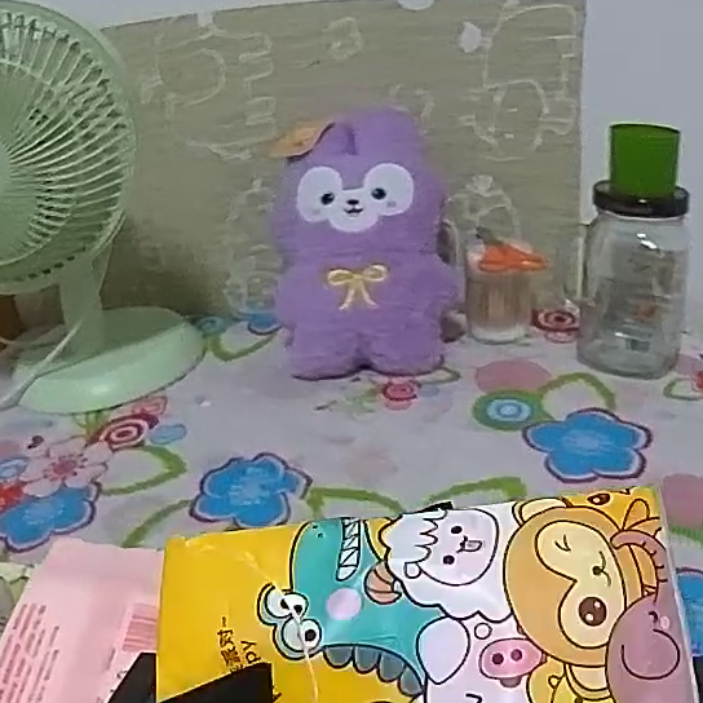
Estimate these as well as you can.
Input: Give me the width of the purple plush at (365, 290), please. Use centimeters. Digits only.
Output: 12.3
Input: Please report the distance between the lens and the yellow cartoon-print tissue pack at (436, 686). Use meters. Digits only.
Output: 0.096
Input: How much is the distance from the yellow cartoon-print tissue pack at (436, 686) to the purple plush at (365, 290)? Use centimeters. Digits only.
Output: 50.6
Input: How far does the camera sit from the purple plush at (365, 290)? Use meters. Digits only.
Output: 0.576
